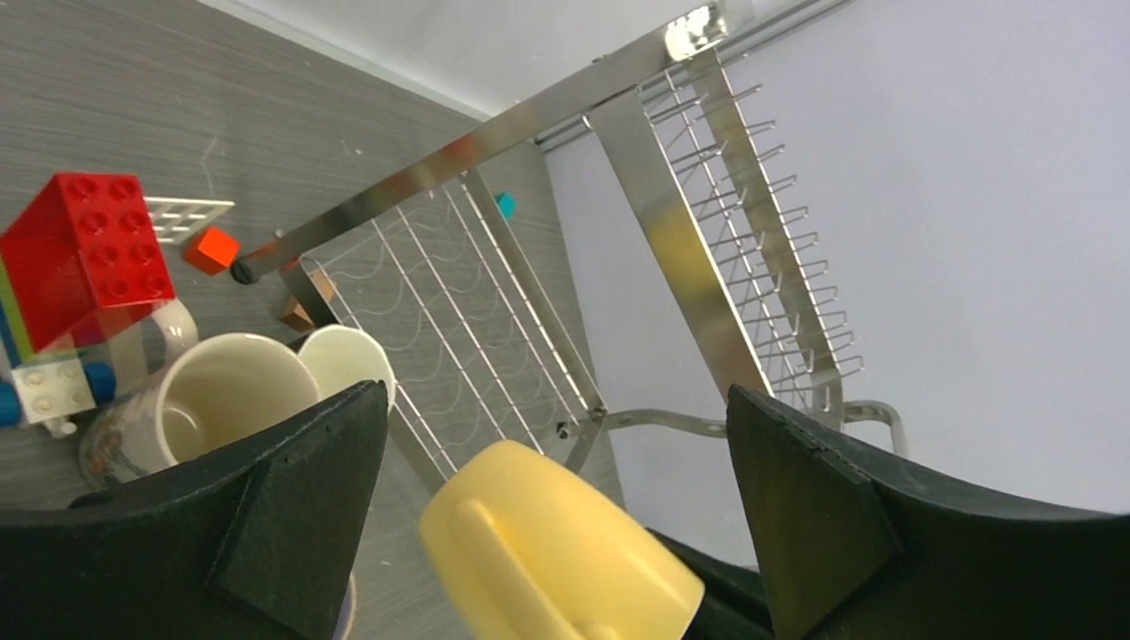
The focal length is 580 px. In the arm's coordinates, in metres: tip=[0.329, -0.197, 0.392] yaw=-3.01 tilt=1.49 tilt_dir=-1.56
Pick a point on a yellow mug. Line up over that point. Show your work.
Yellow mug: pixel (555, 570)
Spot straight below the gripper: (42, 549)
Gap right in the picture ≈ 0.068 m
Gap up in the picture ≈ -0.030 m
Picture right, in the arm's axes = (cos(yaw), sin(yaw)) = (cos(-3.01), sin(-3.01)) = (-0.991, -0.131)
Picture up, in the arm's axes = (-sin(yaw), cos(yaw)) = (0.131, -0.991)
Move = gap right · picture right + gap up · picture up = 0.068 · (-0.991, -0.131) + (-0.030) · (0.131, -0.991) = (-0.071, 0.021) m
New position = tip + move = (0.329, -0.197) + (-0.071, 0.021) = (0.258, -0.176) m
Distance to move = √((-0.071)² + 0.021²) = 0.074 m
Lined up already (within 0.02 m)? 0.074 ≥ 0.02, so no
